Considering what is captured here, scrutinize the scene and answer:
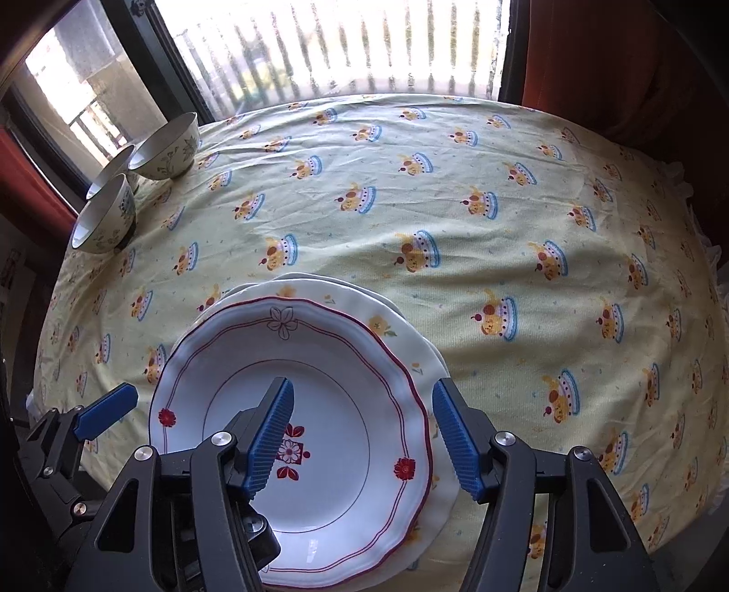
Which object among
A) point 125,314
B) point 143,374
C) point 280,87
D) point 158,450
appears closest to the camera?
point 158,450

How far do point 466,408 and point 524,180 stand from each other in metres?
0.265

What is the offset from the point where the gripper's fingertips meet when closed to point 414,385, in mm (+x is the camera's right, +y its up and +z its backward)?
(25, 0, -7)

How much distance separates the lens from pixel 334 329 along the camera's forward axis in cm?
15.3

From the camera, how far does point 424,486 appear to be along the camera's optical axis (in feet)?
0.378

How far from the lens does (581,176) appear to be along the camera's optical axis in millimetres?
231

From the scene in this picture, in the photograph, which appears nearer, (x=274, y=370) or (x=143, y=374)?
(x=274, y=370)

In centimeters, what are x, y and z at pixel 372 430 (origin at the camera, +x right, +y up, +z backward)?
(0.5, -6.5, -14.6)

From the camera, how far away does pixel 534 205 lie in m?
0.225

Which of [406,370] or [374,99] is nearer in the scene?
[406,370]

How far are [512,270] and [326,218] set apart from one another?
0.550ft

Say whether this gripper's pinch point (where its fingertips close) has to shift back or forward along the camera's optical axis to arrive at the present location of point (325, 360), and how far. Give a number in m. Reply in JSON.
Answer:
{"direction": "forward", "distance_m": 0.031}

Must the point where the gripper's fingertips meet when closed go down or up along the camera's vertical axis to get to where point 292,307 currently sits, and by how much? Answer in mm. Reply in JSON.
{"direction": "up", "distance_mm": 40}

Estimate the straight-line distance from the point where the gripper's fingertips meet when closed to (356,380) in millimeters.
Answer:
23

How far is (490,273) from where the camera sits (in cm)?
20.2

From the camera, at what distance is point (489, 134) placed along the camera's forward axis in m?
0.271

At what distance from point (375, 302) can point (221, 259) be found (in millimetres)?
174

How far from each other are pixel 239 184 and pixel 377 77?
6.261ft

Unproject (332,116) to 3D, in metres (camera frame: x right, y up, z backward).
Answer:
(-0.041, 0.270, -0.316)

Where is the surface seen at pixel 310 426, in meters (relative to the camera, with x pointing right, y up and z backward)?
(-0.031, -0.068, -0.157)

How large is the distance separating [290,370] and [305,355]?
0.050 feet

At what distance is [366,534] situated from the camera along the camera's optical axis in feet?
0.367

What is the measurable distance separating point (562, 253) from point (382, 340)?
18.6 cm

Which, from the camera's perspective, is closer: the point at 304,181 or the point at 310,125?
the point at 304,181

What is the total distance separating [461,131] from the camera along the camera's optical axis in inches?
10.90

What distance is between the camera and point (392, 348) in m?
0.151

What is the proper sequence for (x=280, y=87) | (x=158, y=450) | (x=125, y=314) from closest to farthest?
(x=158, y=450) → (x=125, y=314) → (x=280, y=87)
